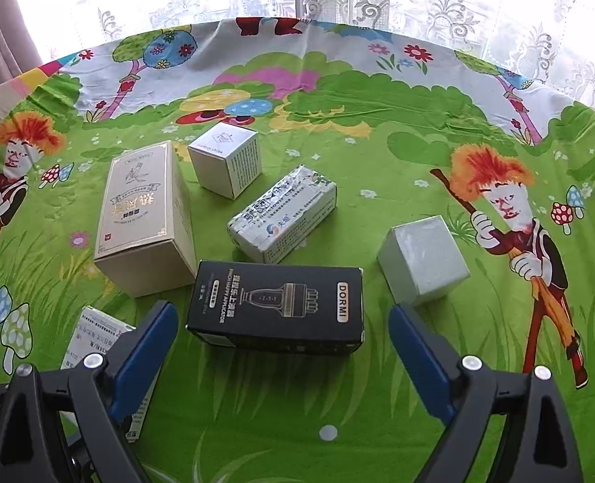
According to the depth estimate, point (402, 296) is 157 mm from the camera.
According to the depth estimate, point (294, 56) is 325 mm from the camera.
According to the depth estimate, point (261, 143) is 254 mm from the camera.
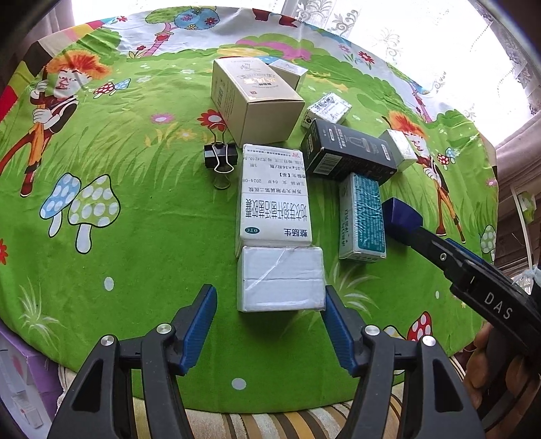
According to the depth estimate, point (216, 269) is 136 mm from the camera.
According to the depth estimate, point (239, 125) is 152 mm from the camera.
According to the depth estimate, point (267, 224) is 112 mm from the camera.
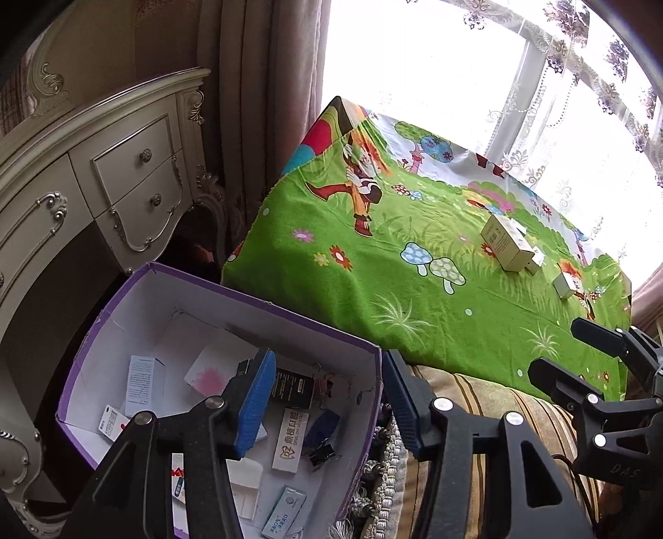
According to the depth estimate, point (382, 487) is 135 mm from the camera.
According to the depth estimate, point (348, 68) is 536 mm from the camera.
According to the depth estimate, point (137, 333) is 274 mm from the camera.
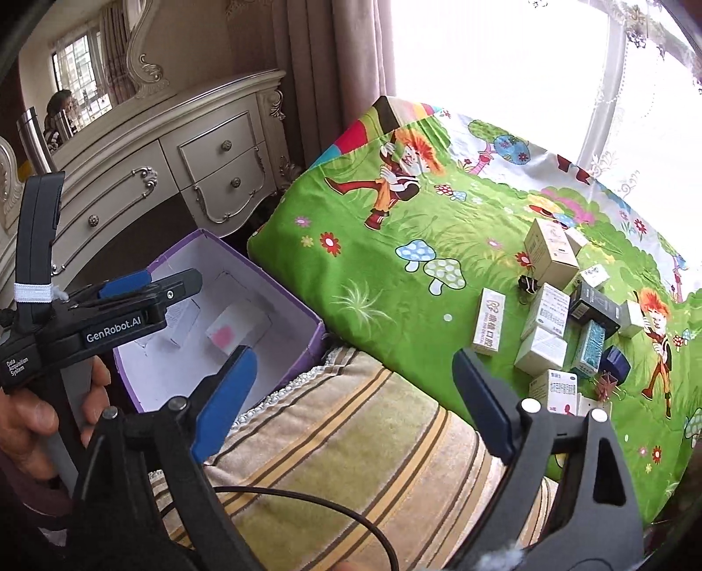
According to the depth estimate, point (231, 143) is 552 mm from the camera.
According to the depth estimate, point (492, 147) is 546 mm from the camera.
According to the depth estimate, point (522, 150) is 522 mm from the camera.
